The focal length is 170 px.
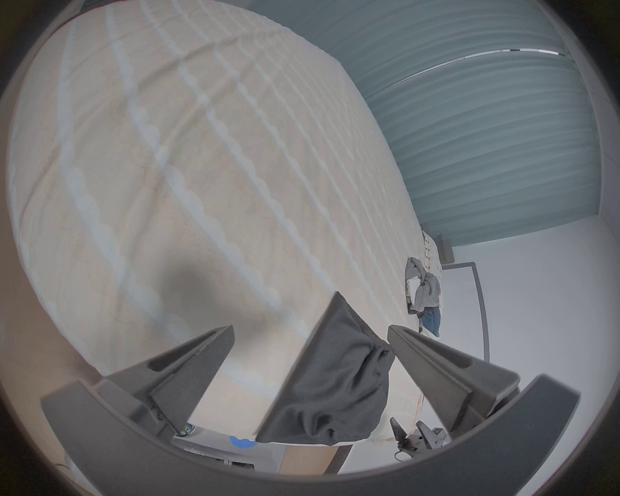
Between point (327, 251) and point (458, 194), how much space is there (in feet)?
5.59

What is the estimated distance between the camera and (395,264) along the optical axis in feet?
1.65

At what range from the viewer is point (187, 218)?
118mm

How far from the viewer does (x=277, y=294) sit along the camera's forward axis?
0.17 metres

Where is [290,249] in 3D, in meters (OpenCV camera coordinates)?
(-0.022, 0.002, 0.196)

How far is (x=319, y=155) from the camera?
27.8cm

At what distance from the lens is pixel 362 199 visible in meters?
0.38

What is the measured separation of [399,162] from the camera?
1271mm

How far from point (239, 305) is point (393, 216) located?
0.61m

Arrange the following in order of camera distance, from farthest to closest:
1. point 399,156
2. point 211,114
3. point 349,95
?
1. point 399,156
2. point 349,95
3. point 211,114

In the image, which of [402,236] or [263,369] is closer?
[263,369]

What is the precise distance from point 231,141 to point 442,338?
156.4 centimetres

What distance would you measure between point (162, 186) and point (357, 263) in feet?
1.00

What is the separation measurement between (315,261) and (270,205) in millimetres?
94

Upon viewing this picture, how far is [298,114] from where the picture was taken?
0.26m

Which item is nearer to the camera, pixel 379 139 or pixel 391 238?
pixel 391 238

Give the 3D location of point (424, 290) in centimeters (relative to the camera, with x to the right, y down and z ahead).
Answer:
(42.4, 15.4, 52.9)

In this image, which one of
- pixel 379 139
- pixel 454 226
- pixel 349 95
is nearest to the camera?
pixel 349 95

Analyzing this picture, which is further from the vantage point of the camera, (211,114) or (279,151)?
(279,151)

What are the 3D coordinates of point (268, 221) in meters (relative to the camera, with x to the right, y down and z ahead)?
(-0.044, -0.030, 0.179)

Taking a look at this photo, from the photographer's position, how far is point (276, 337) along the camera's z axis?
160mm

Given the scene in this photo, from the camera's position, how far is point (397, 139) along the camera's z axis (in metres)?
1.15

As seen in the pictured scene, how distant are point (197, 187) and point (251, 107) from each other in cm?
15.1
